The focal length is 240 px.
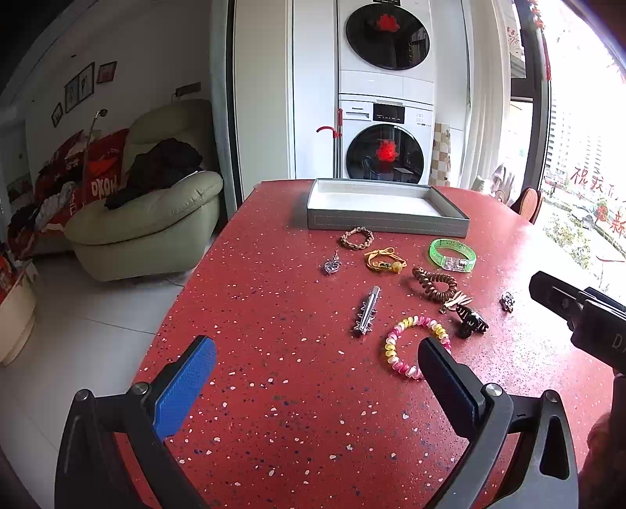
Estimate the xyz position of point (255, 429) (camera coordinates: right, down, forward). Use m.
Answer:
(-0.044, 0.118, 0.144)

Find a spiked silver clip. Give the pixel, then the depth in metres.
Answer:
(367, 311), 0.232 metres

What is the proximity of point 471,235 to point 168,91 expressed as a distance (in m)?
2.407

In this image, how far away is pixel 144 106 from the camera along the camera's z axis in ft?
4.689

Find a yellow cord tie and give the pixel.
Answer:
(384, 260)

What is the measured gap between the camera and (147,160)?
38.30 inches

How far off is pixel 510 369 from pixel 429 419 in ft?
0.350

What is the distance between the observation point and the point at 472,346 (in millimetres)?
193

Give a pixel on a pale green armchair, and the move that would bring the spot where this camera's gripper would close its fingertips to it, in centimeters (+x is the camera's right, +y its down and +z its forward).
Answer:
(157, 212), offset (-68.5, -27.6, 73.2)

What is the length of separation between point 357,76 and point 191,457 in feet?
5.150

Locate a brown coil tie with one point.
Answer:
(434, 283)

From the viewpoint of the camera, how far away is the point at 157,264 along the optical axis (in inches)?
39.28

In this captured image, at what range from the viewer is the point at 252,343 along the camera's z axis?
214 millimetres

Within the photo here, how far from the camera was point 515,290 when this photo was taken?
256 mm

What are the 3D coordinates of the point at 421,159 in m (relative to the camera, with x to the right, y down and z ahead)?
(0.671, -0.681, 1.313)

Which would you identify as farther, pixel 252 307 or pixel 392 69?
pixel 392 69

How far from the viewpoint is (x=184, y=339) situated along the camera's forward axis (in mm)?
212

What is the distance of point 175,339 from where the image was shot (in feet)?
0.693

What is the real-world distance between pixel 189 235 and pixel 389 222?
89.8 cm

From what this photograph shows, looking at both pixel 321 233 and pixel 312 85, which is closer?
pixel 321 233

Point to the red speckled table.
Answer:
(274, 392)

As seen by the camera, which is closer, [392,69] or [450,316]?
[450,316]

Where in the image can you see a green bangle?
[452,255]
